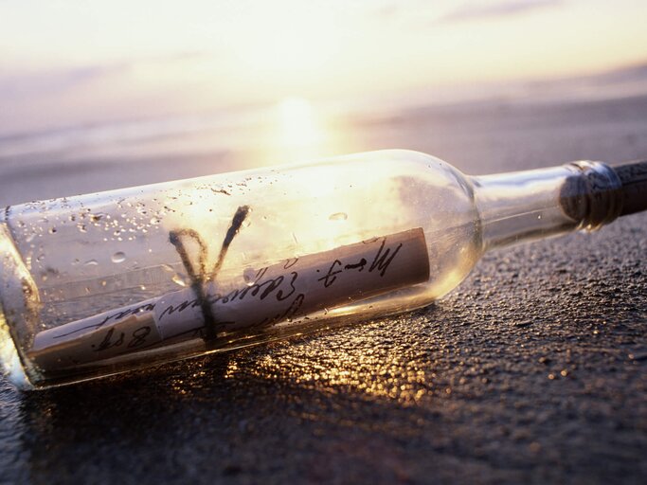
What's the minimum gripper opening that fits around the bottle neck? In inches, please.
roughly 1.3in
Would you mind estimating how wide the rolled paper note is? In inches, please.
roughly 1.0in
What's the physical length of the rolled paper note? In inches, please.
roughly 7.0in
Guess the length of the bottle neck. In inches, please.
roughly 2.7in
